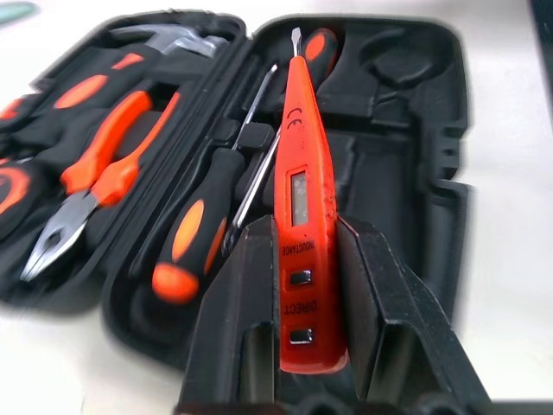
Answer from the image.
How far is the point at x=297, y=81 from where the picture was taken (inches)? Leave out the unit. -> 5.4
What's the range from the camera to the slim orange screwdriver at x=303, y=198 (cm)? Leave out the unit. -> 9.8
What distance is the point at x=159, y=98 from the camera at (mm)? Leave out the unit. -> 233
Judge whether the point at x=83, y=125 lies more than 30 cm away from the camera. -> no
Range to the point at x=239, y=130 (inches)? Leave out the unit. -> 7.8
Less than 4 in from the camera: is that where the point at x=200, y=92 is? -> no
